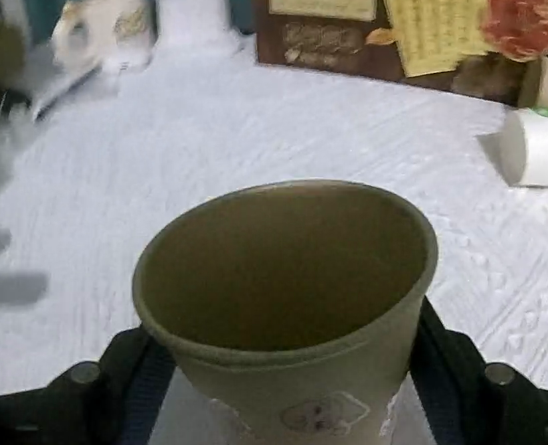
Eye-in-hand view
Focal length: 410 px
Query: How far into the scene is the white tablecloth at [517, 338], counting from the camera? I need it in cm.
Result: 17.9
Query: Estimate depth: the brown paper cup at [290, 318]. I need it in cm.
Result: 13.2
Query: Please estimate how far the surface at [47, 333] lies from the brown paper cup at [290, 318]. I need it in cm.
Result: 14.9
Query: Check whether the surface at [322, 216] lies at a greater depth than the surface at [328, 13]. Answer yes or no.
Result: no
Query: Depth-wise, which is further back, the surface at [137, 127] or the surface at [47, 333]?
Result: surface at [137, 127]
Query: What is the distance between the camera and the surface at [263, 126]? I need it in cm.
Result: 34.0
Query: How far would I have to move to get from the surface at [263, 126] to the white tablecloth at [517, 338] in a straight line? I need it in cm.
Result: 25.3
